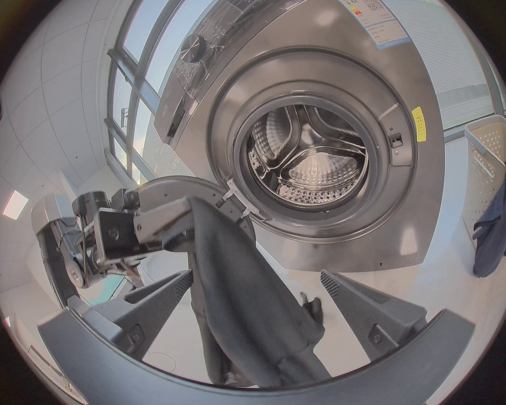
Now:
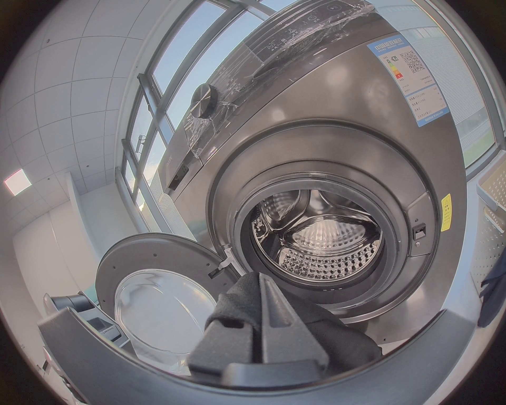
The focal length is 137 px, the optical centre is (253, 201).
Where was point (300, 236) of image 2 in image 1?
[296, 173]
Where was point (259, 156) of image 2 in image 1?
[247, 84]
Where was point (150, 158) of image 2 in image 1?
[137, 129]
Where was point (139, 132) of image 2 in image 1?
[120, 106]
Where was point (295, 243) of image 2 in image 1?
[291, 179]
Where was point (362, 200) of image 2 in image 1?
[338, 109]
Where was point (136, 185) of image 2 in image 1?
[129, 159]
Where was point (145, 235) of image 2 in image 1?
[154, 181]
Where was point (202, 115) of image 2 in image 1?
[192, 60]
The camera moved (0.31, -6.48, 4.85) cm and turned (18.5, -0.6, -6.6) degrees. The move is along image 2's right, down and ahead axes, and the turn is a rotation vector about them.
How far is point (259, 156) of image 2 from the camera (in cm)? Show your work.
Same point in image 1: (247, 84)
Lens distortion: too large to triangulate
Depth: about 20.2 cm
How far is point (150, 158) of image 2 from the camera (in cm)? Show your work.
Same point in image 1: (137, 129)
Lens distortion: too large to triangulate
Depth: about 187.5 cm
